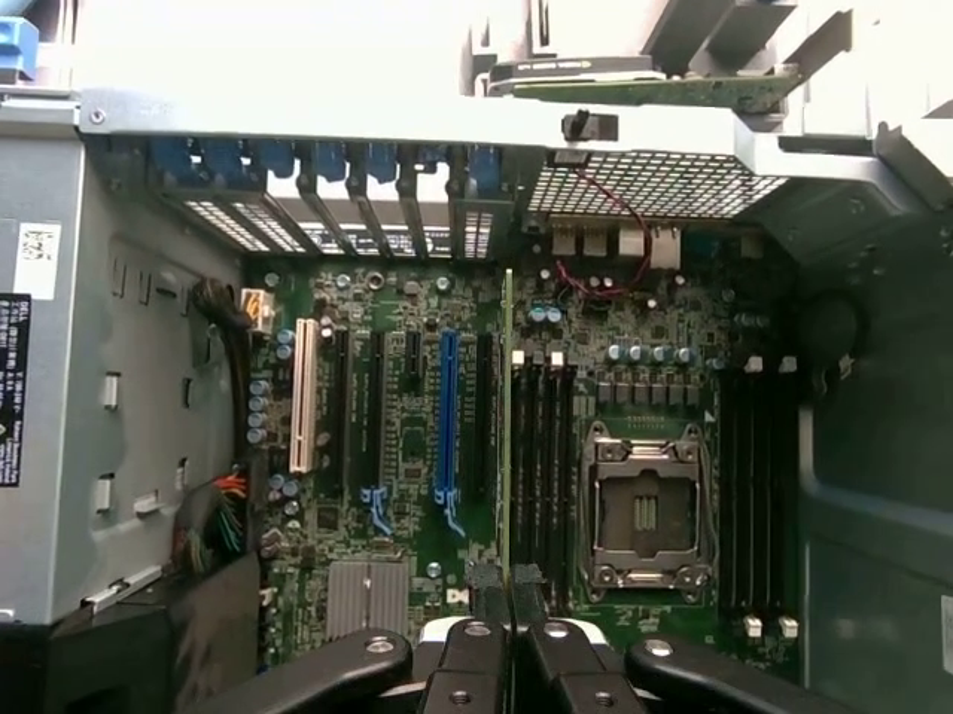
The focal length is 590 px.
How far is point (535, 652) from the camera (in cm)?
9.5
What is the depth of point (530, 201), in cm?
29.8
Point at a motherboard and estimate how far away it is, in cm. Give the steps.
Location: (454, 417)
Opposite edges: (269, 462), (767, 452)
Size in the image = √((767 − 269)² + (462 − 452)²) = 498 px
Actual size ≈ 28.9 cm
Distance = focal length × actual size / size in the image = 590 × 28.9 / 498 = 34.2 cm
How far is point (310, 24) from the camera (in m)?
0.371
